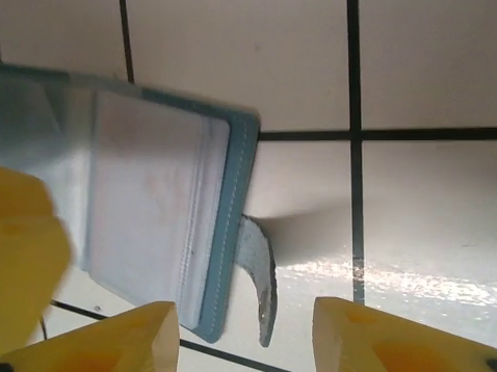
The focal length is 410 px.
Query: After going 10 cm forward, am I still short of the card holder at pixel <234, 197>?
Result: Nope
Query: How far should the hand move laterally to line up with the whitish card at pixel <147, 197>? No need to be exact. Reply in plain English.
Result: To be in line with the whitish card at pixel <147, 197>, the fingertips should slide 4 cm to the left.
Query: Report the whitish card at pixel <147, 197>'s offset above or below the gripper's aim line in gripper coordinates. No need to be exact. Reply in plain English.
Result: In the tool frame, the vertical correction needed to align with the whitish card at pixel <147, 197> is 2 cm down.
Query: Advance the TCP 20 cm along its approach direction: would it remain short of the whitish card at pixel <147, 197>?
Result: Nope
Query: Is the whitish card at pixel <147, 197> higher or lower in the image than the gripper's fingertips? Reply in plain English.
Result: The whitish card at pixel <147, 197> is higher in the image.
